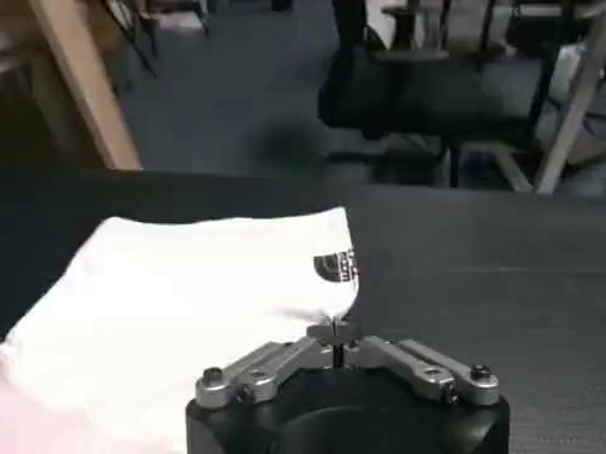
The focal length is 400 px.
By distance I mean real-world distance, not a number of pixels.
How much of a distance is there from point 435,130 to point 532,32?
2.673m

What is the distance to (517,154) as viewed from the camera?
1.936 metres

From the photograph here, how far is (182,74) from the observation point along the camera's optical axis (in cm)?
306.7

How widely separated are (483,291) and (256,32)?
13.843 feet

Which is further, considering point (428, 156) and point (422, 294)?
point (428, 156)

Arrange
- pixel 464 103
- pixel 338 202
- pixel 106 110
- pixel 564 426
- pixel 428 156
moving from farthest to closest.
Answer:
pixel 428 156
pixel 464 103
pixel 106 110
pixel 338 202
pixel 564 426

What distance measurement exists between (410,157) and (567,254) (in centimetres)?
181.0

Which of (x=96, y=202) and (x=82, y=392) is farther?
(x=96, y=202)

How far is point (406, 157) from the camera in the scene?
1.992 metres

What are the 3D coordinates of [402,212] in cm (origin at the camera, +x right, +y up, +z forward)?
(7.4, 1.0, 29.8)

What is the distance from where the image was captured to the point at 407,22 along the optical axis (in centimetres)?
145.6

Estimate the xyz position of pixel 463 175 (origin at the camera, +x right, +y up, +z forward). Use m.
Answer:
(0.750, 0.239, 1.859)

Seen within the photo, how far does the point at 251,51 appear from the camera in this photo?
11.334 feet

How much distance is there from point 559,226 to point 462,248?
0.254 feet

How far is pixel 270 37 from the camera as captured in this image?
3.772 m

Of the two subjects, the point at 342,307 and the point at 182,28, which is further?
the point at 182,28

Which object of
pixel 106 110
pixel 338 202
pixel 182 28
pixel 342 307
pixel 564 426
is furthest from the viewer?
pixel 182 28

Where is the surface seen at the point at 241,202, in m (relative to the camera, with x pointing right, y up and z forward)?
(-0.048, 0.019, 0.319)

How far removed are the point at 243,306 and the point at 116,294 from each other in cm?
8.0

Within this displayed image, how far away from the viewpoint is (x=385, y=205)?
30.6 cm

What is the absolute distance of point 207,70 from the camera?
3125mm

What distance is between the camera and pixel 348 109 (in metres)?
1.286

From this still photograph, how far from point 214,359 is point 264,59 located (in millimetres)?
3382
